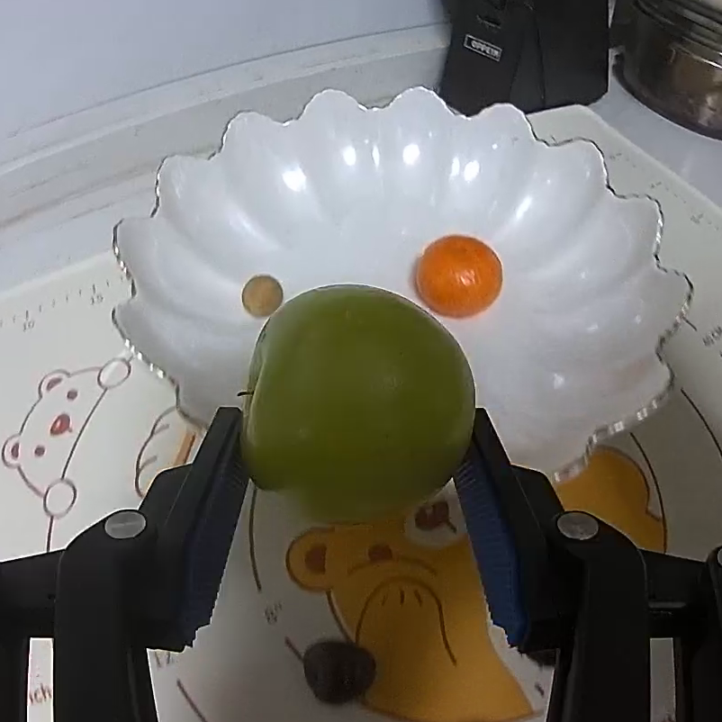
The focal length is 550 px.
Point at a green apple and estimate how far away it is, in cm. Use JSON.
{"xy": [358, 410], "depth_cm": 8.9}
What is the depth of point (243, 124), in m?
0.335
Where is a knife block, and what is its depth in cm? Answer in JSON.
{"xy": [534, 52], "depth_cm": 42.0}
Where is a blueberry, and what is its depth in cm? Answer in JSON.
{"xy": [338, 670], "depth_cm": 16.3}
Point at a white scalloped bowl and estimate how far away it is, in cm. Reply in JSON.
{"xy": [338, 194], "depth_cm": 35.9}
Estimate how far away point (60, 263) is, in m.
0.345
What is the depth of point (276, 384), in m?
0.092
